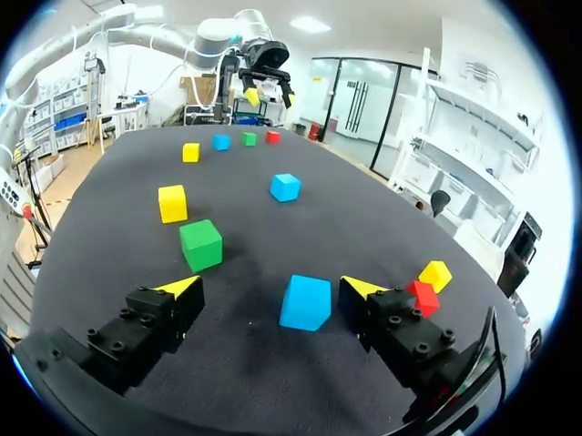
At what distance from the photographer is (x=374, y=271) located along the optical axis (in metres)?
0.199

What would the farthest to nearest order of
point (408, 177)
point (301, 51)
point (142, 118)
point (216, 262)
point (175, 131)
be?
1. point (301, 51)
2. point (142, 118)
3. point (408, 177)
4. point (175, 131)
5. point (216, 262)

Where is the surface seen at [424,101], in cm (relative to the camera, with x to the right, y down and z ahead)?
(128.3, -106.2, 122.2)

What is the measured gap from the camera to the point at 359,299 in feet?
0.266

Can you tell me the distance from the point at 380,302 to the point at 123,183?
347mm

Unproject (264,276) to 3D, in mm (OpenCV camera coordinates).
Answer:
(-23, 52, 165)

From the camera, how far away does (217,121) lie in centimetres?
225.2

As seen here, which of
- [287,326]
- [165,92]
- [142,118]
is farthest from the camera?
[165,92]

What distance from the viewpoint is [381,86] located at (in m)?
2.845

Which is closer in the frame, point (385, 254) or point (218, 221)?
point (218, 221)

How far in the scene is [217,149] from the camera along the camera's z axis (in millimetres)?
399

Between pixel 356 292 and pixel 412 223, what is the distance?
32.4 centimetres

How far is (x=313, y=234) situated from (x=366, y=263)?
7.3 centimetres

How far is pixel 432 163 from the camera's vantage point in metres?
1.094

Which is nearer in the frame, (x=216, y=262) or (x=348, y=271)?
(x=216, y=262)

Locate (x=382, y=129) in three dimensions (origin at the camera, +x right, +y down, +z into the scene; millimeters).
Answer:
(1805, -1675, 3131)

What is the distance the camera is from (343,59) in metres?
3.230

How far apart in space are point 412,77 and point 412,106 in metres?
0.588

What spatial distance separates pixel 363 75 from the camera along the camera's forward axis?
3.030m

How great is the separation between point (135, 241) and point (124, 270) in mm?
39

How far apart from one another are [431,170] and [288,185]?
137.8 cm

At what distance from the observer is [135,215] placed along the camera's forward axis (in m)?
0.175

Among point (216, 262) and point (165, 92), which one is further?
point (165, 92)
